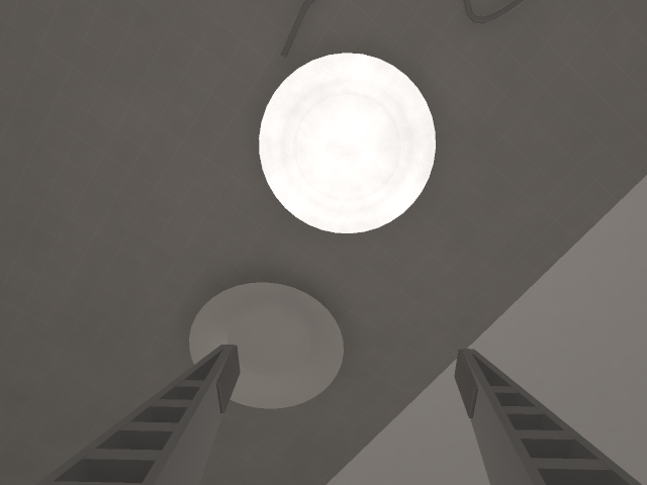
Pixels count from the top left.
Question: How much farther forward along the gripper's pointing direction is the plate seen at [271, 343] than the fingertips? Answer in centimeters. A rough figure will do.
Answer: Around 26 centimeters

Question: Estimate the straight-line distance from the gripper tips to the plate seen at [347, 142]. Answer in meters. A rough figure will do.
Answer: Around 0.26 meters

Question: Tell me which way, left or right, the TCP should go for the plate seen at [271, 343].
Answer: Left

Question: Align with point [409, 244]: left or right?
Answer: Right

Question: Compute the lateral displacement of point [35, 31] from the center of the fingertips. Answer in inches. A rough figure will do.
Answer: Left by 10 inches

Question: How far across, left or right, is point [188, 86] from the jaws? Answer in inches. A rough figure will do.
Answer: Left by 6 inches

